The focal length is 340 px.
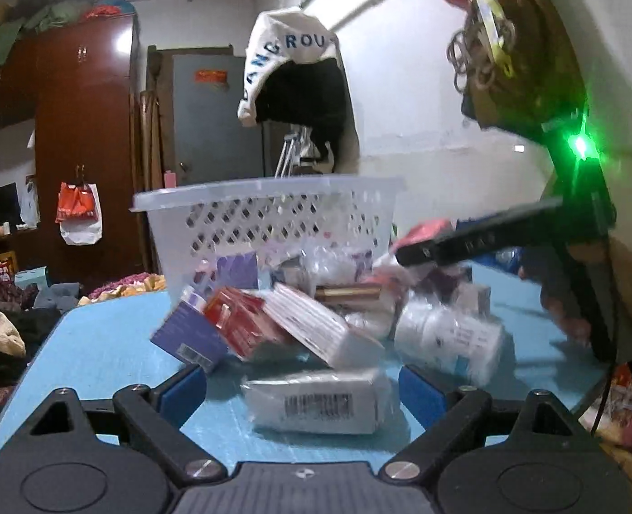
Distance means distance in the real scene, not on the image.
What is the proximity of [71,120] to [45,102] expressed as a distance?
0.308 metres

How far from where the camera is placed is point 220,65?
2459 mm

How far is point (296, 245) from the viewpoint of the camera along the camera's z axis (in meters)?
0.326

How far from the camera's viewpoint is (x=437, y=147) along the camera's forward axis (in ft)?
3.320

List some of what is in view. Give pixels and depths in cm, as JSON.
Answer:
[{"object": "red box", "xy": [243, 324], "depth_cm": 19.8}, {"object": "table", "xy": [98, 346], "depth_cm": 25.9}, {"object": "white packet", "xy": [320, 405], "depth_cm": 15.0}, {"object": "purple box", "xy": [193, 337], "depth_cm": 21.1}]

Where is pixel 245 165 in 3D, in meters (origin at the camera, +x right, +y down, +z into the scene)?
(-0.588, -0.789, 2.766)

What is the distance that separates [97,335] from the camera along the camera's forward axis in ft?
0.932

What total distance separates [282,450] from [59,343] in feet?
0.881

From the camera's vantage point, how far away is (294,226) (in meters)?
0.319

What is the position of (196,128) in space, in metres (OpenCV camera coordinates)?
(-0.956, -1.073, 2.508)

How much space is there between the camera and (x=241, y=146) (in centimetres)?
271.9

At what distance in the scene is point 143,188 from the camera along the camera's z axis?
2.369 metres

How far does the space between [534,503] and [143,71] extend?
325.6cm

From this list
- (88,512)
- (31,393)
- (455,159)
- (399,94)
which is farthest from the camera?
(399,94)

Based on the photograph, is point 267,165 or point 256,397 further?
point 267,165

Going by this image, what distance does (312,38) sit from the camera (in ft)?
4.551

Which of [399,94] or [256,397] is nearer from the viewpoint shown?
[256,397]

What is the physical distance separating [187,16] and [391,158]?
8.661 ft
